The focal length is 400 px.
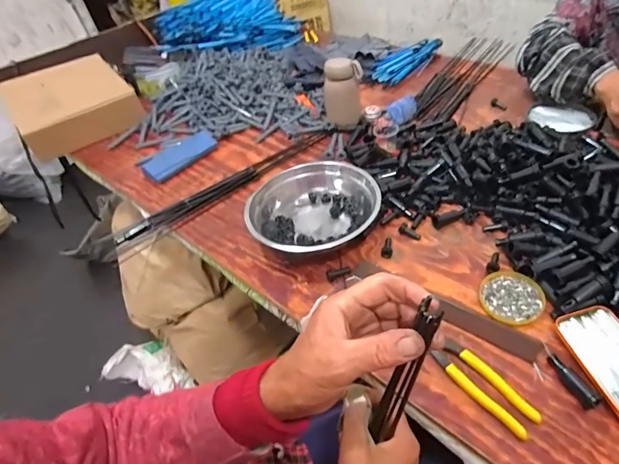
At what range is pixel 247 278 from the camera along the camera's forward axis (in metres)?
0.649

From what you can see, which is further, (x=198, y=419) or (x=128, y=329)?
(x=128, y=329)

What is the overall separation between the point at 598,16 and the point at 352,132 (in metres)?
0.664

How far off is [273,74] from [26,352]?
151.0 centimetres

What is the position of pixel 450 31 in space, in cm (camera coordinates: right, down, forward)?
(69.8, -98.8, 190.4)

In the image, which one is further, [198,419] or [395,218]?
[395,218]

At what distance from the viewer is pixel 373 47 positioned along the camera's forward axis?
118.5cm

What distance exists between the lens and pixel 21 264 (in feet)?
6.554

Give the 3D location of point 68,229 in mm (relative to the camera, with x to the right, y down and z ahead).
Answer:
(-1219, -14, 2146)

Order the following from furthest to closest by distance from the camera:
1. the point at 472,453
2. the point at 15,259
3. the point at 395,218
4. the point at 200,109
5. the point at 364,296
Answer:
1. the point at 15,259
2. the point at 200,109
3. the point at 395,218
4. the point at 472,453
5. the point at 364,296

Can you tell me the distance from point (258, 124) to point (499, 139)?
0.554 m

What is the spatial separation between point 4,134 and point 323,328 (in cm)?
248.6

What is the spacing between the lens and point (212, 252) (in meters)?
0.714

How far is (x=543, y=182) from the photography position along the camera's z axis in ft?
2.001

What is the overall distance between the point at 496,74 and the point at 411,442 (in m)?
1.031

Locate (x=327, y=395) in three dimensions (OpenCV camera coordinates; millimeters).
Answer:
(13, 116, 282)

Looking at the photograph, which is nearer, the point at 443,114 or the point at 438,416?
the point at 438,416

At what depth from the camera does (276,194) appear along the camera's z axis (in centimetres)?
75.5

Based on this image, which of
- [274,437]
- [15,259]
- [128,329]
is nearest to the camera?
[274,437]

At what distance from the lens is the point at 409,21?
6.801 feet

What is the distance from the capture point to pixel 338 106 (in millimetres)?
912

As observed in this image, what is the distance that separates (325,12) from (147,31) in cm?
127.3

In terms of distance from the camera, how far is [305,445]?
0.553m
